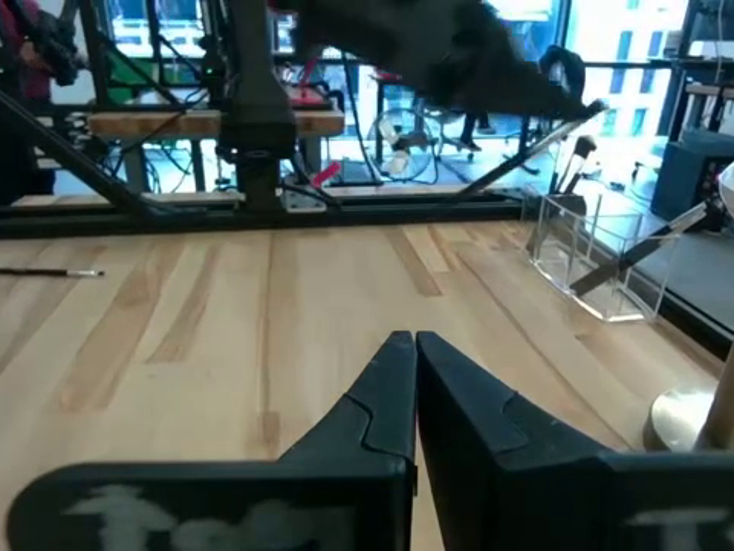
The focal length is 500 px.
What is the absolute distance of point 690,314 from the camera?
41.3cm

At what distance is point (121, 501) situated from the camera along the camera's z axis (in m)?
0.034

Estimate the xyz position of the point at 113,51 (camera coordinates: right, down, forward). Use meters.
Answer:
(-0.816, -0.723, 1.600)

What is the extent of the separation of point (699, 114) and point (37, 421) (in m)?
4.178

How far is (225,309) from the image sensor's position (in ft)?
1.462

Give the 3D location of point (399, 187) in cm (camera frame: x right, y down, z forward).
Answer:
(5.1, -13.7, 77.6)

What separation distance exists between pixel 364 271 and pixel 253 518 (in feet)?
1.594

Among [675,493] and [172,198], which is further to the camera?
[172,198]

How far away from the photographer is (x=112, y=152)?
64.46 inches

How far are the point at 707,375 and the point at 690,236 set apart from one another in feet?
10.184

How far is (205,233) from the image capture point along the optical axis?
621mm

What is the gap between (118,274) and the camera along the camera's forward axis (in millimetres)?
510

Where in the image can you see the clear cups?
(584, 251)

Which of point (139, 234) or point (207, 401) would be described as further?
point (139, 234)

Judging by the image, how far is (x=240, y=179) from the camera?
0.620 metres

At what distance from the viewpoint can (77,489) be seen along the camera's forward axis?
0.034 meters

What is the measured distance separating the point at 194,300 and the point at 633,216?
413mm

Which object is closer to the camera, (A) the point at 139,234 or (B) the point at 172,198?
(A) the point at 139,234
